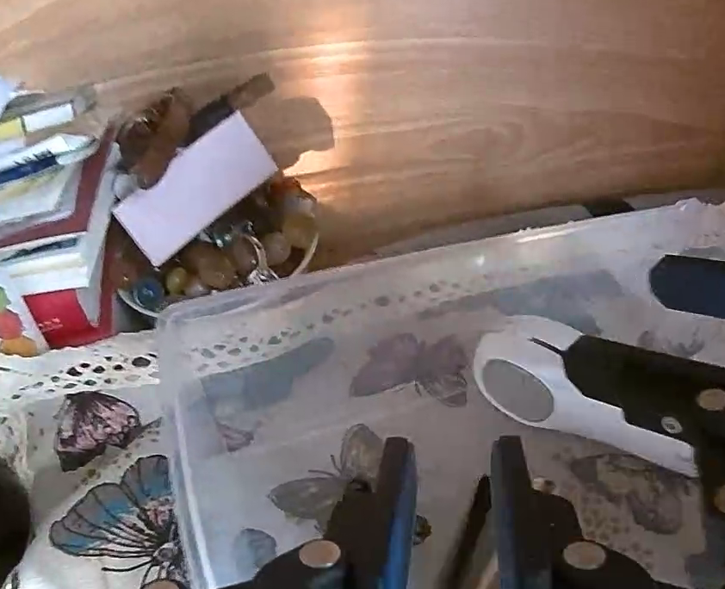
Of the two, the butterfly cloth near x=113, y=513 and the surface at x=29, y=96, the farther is the surface at x=29, y=96.
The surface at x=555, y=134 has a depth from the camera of thirty-four centimetres.
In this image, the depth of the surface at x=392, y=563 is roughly eight centimetres.
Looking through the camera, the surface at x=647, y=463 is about twenty centimetres away.
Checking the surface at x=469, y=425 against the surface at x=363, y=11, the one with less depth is the surface at x=469, y=425.
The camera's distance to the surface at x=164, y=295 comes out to twenty-three centimetres.
